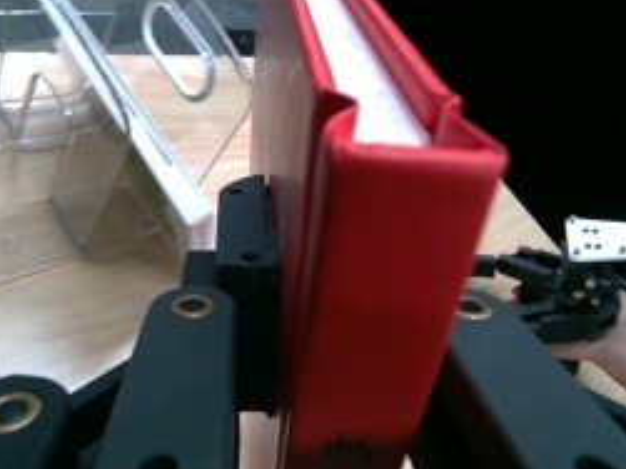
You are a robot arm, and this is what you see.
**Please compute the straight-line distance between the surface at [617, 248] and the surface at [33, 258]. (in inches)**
~17.7 in

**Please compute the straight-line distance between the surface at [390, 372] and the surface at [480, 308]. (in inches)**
~1.0 in

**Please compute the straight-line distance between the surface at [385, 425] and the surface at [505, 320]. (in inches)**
~0.9 in

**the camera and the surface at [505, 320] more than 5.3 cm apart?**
yes

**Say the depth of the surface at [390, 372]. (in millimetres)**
~61 mm

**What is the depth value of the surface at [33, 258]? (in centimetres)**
~33.3 cm

